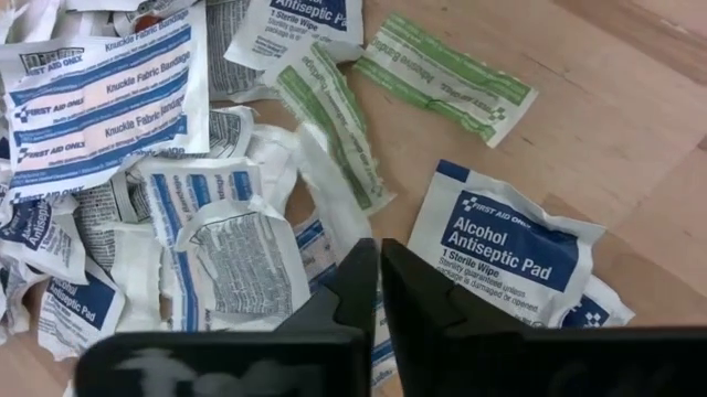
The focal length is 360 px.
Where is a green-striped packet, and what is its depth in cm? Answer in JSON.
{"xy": [431, 75], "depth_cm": 11.3}
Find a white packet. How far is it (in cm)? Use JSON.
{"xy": [512, 251], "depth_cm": 10.7}
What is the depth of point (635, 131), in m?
0.098
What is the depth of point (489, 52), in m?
0.108
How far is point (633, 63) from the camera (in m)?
0.098
